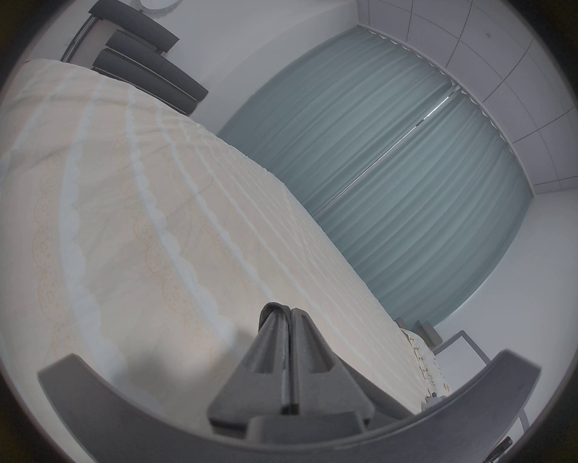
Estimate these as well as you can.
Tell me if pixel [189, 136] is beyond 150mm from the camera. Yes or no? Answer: Yes.
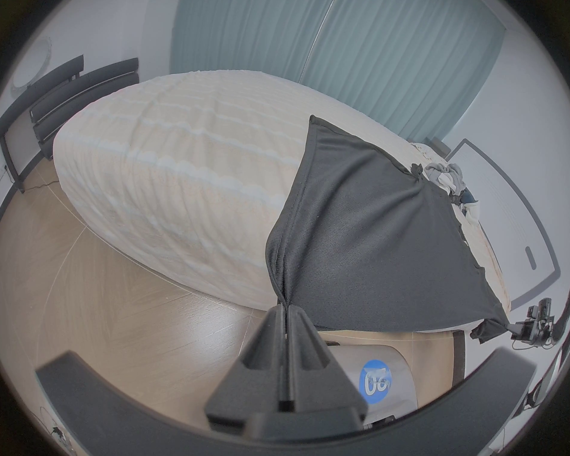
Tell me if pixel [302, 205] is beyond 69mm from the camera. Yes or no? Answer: Yes.
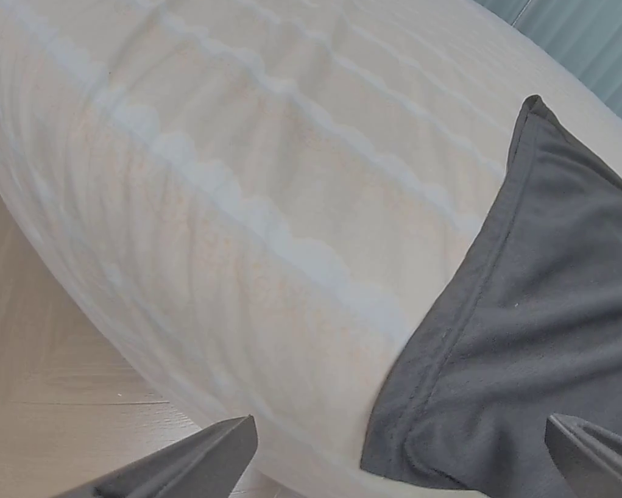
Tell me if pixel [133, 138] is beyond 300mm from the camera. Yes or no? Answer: No.
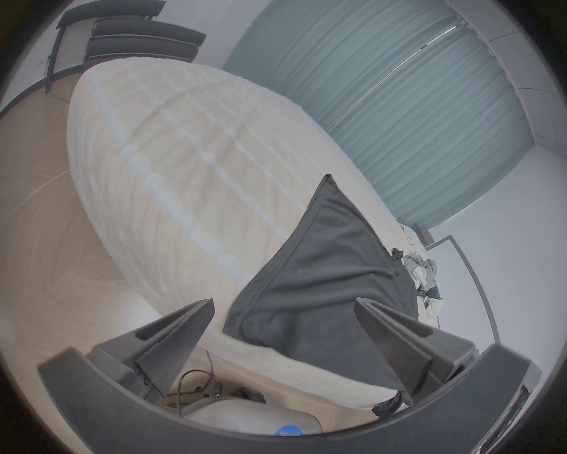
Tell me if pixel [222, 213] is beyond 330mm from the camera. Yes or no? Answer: No.
